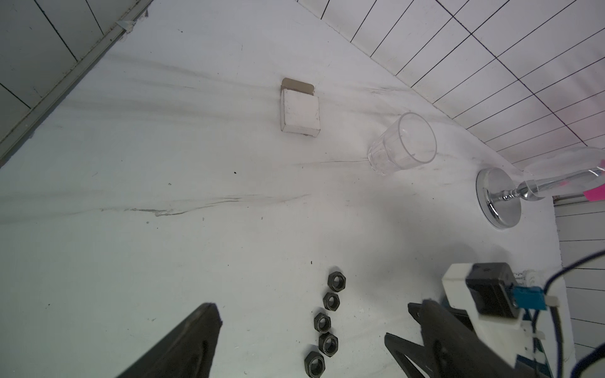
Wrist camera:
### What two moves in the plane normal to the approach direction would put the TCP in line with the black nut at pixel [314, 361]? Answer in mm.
Move 4 millimeters to the right and 228 millimeters down.

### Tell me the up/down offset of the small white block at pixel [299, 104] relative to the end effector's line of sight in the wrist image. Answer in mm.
Estimate: 48 millimeters up.

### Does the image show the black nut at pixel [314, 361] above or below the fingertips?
The black nut at pixel [314, 361] appears below the fingertips in the image.

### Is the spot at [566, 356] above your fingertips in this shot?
No.

